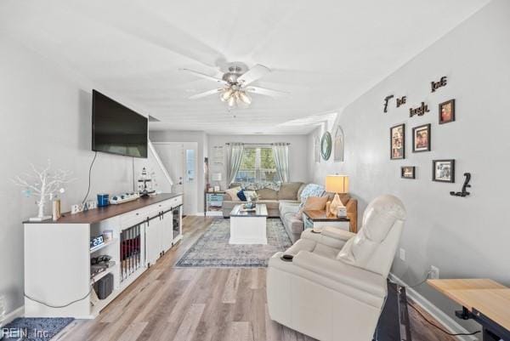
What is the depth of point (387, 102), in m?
3.044
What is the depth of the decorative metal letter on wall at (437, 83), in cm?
218.1
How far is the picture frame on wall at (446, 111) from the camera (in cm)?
207.8
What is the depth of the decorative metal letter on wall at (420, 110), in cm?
242.4
